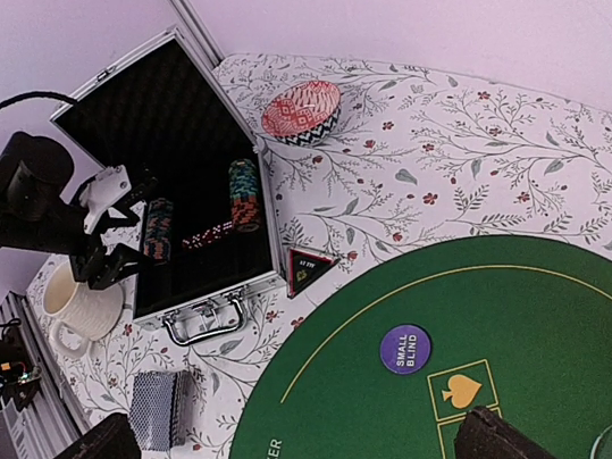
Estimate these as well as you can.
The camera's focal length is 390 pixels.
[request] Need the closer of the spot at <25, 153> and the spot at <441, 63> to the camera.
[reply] The spot at <25, 153>.
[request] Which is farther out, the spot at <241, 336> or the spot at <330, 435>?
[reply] The spot at <241, 336>.
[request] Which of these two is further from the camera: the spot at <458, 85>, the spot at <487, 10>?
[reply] The spot at <458, 85>.
